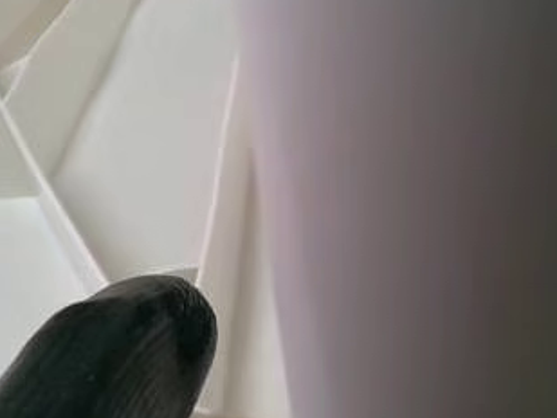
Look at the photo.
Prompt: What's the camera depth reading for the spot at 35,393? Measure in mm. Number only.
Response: 66

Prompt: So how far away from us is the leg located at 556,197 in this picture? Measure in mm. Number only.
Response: 47

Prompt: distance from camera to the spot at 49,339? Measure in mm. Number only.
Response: 74

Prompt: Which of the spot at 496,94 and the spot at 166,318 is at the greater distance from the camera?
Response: spot at 166,318

